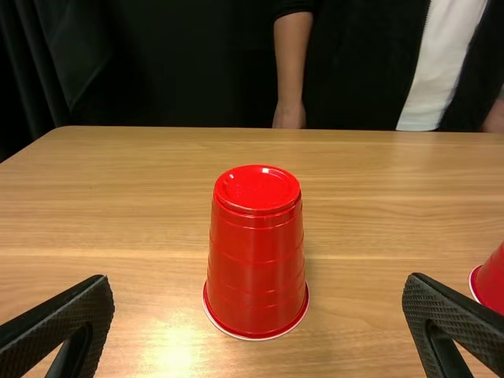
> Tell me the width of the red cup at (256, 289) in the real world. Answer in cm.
7.0 centimeters
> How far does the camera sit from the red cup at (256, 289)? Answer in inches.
8.7 inches
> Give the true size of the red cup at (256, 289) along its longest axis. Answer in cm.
13.6 centimeters
